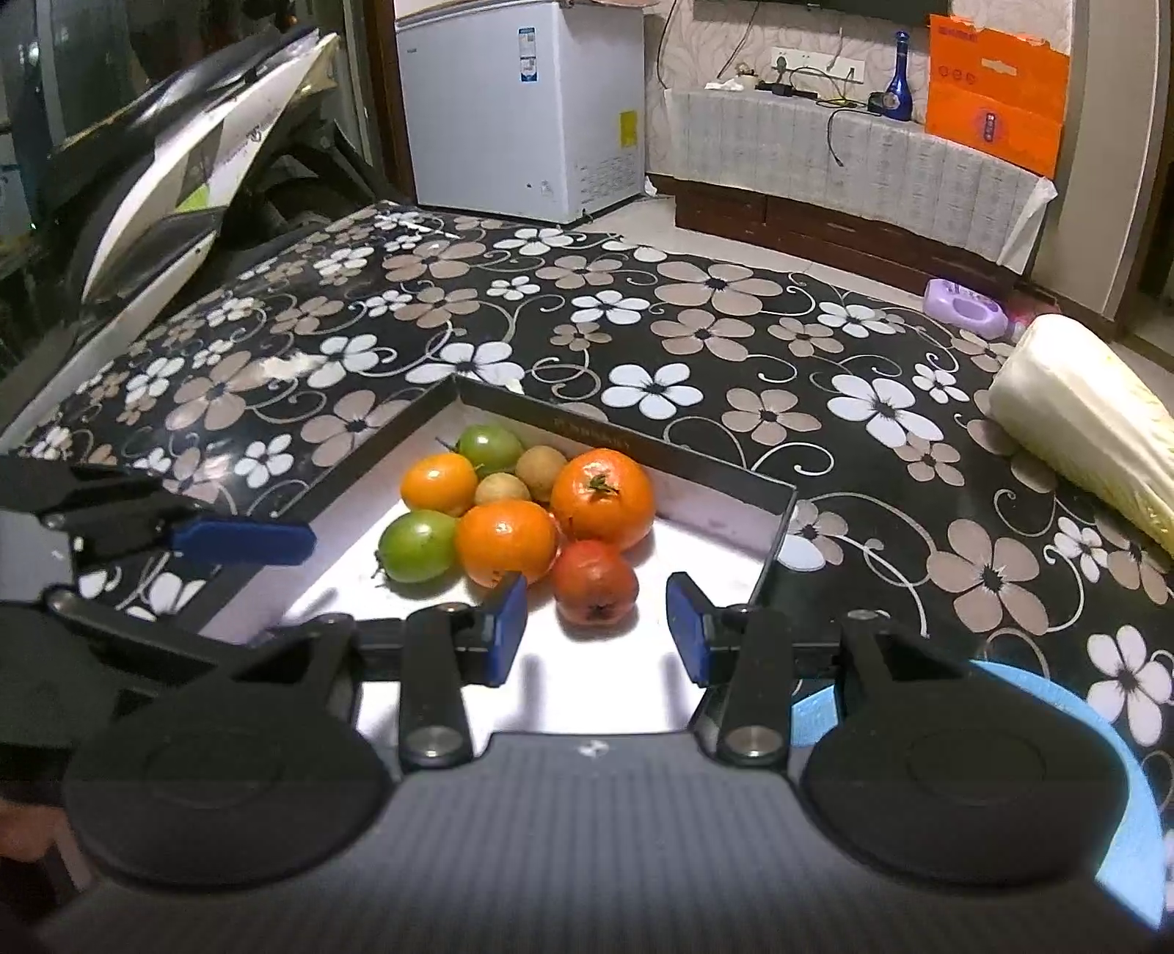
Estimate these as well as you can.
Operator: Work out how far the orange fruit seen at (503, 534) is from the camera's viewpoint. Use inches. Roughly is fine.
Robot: roughly 8 in
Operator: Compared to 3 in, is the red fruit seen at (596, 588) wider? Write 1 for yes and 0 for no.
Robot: 0
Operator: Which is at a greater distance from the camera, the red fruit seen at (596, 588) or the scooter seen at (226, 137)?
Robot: the scooter
